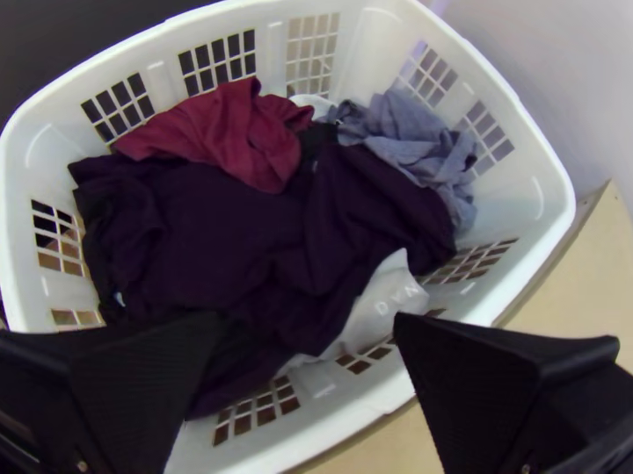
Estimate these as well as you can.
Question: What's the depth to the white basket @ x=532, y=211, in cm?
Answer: Somewhere near 30.2 centimeters.

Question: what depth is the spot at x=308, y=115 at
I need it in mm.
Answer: The camera is 389 millimeters from the spot at x=308, y=115.

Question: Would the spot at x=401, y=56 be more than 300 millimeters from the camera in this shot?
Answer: Yep

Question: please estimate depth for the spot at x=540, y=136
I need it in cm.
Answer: The depth is 27.6 centimeters.

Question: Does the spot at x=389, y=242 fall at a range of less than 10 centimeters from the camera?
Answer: Nope

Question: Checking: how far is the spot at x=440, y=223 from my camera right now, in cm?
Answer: Somewhere near 32.7 centimeters.

